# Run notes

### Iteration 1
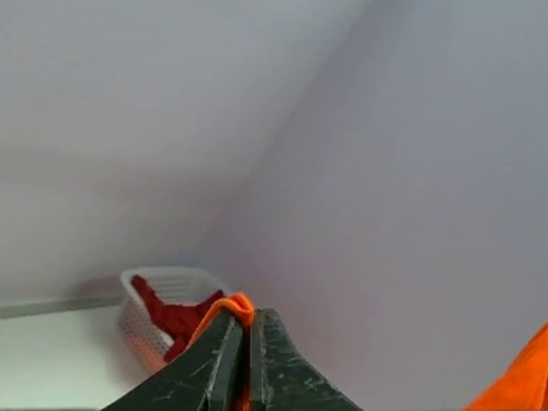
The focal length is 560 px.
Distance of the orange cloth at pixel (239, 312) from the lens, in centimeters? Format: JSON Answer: {"value_cm": 13.4}

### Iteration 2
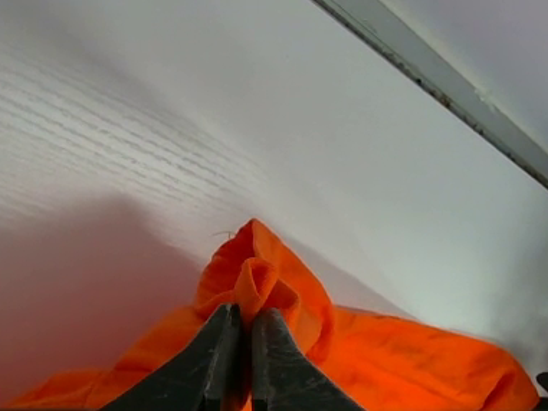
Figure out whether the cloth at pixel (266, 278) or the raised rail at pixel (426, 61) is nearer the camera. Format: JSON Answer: {"value": "cloth"}
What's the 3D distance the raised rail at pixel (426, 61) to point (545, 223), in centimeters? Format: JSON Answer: {"value_cm": 24.6}
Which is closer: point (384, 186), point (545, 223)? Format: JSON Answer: {"value": "point (384, 186)"}
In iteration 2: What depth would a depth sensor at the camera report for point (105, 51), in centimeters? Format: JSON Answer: {"value_cm": 26.3}

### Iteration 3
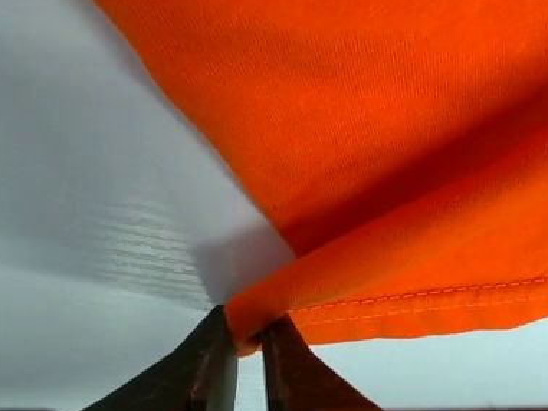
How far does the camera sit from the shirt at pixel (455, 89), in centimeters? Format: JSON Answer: {"value_cm": 10.6}
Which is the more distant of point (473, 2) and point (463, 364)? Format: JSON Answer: {"value": "point (463, 364)"}

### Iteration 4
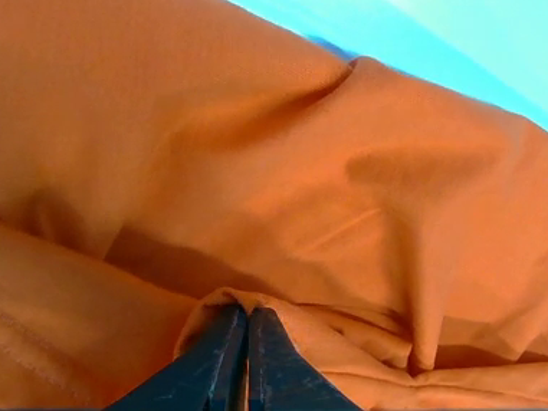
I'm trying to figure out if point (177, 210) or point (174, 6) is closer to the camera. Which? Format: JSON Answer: {"value": "point (174, 6)"}
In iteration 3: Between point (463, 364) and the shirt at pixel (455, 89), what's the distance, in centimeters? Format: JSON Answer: {"value_cm": 11.3}
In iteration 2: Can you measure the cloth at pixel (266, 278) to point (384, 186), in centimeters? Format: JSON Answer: {"value_cm": 26.7}
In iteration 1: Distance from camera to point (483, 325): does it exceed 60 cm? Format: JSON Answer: {"value": true}
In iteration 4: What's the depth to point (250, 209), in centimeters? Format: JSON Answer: {"value_cm": 19.0}
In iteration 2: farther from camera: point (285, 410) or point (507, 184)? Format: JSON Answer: {"value": "point (507, 184)"}
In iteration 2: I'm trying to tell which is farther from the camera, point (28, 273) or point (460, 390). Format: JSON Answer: {"value": "point (460, 390)"}
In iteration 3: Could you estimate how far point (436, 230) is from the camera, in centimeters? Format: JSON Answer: {"value_cm": 12.3}
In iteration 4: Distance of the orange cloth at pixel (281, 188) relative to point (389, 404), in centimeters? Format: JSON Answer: {"value_cm": 13.8}
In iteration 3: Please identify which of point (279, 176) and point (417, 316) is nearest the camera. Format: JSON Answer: {"value": "point (279, 176)"}
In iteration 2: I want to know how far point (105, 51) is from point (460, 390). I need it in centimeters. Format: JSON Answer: {"value_cm": 40.0}
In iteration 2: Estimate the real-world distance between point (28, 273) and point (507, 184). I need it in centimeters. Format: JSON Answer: {"value_cm": 40.8}
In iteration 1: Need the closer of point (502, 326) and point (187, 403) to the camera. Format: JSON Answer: {"value": "point (187, 403)"}
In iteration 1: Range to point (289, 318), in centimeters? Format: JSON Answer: {"value_cm": 108.0}
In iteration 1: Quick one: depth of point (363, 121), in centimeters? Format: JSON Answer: {"value_cm": 100.6}
